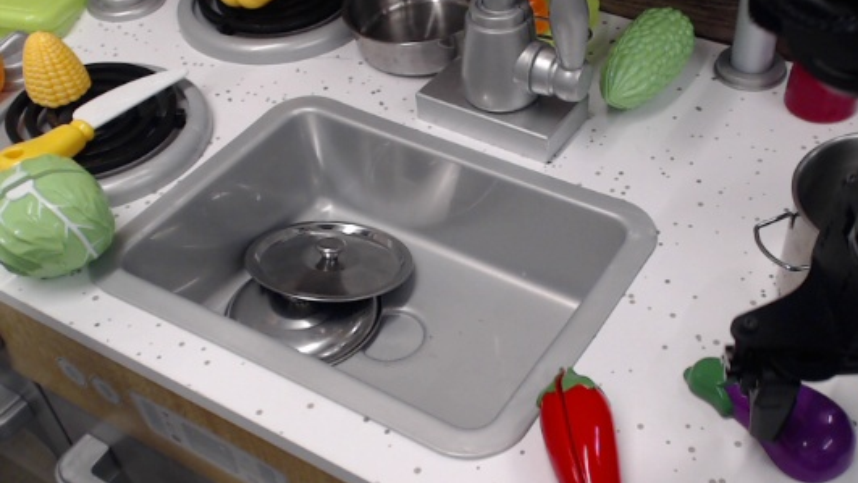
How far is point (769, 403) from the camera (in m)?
0.364
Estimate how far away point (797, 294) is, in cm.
36.0
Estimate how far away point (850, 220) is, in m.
0.335
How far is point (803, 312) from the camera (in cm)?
35.5
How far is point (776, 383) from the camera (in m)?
0.355
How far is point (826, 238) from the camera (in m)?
0.358
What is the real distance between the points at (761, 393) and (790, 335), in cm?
2.7
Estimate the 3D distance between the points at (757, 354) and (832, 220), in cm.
5.6
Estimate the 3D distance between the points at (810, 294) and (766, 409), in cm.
4.6
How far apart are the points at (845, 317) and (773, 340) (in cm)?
2.6
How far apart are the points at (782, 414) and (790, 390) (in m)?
0.018
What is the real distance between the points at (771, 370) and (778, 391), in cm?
0.9
